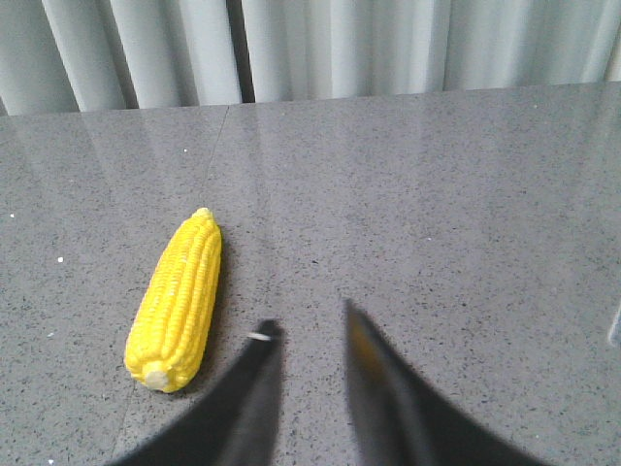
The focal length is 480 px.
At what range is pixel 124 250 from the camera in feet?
1.457

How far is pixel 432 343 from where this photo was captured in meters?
0.339

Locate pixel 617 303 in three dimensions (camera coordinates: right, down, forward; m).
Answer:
(0.231, 0.061, 0.359)

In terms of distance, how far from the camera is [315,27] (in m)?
0.656

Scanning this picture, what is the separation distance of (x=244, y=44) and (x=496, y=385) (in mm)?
558

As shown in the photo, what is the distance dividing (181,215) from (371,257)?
200 millimetres

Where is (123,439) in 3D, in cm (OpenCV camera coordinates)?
(-11.3, 13.4, 29.7)

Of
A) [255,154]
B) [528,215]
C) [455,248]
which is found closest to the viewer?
[455,248]

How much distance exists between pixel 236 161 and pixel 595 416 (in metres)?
0.424

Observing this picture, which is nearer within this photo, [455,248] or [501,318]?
[501,318]

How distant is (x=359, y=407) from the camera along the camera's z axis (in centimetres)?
11.1

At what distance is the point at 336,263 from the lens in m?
0.413

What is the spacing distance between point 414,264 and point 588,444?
0.173 m

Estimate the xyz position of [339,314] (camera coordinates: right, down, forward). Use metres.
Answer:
(0.024, 0.071, 0.366)

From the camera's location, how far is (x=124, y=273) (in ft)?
1.376

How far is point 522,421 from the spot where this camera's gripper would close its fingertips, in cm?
23.2

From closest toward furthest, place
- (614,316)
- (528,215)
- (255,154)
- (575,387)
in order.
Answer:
(575,387)
(614,316)
(528,215)
(255,154)

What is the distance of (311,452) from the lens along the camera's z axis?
28.2 cm

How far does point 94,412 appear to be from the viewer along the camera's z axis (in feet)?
1.026

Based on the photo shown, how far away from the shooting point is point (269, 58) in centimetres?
67.8

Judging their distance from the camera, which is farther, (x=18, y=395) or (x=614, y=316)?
(x=614, y=316)

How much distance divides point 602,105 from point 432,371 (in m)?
0.495

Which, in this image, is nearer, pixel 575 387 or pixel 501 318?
pixel 575 387

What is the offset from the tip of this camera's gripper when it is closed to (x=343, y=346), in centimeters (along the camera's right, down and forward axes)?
(2.3, 5.7, 22.6)

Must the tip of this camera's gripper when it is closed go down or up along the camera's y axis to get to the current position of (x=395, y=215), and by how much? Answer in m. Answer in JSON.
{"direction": "up", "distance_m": 0.038}

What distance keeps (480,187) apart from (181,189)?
12.46 inches

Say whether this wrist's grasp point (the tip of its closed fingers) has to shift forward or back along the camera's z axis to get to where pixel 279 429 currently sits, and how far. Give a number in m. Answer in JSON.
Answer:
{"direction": "forward", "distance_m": 0.178}
